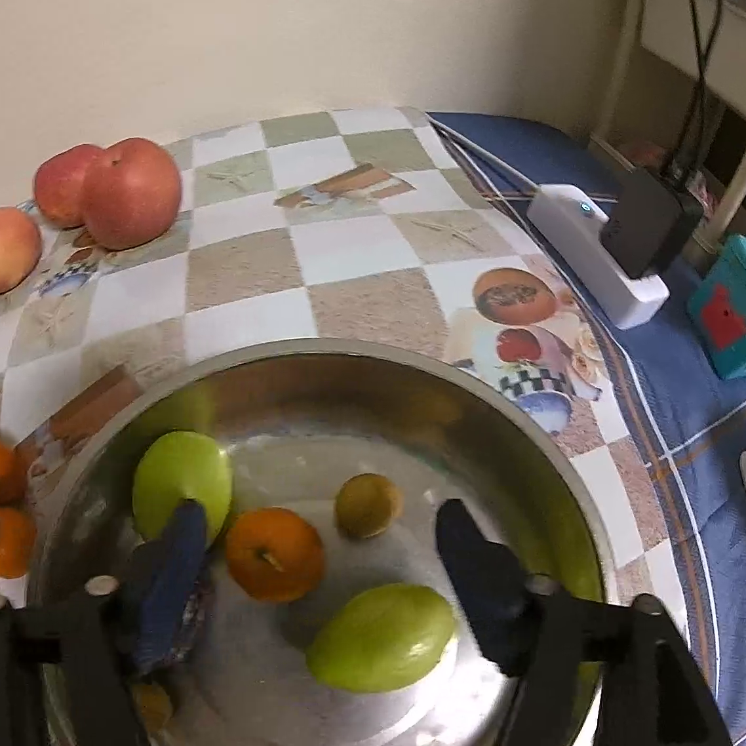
For the round green fruit at pixel (183,482) to get to the oblong green fruit at pixel (379,640), it must be dragged across the image to the right.
To place the small brown-yellow fruit at pixel (368,505) at the black adapter, the robot would have to move it horizontally to the right in the image.
The way the oblong green fruit at pixel (379,640) must go, vertically in the frame, to land at the round green fruit at pixel (183,482) is up.
In this shot, the vertical image direction of the small brown-yellow fruit at pixel (368,505) with respect to the black adapter is down.
toward the oblong green fruit at pixel (379,640), the camera-relative depth direction for the black adapter: closer
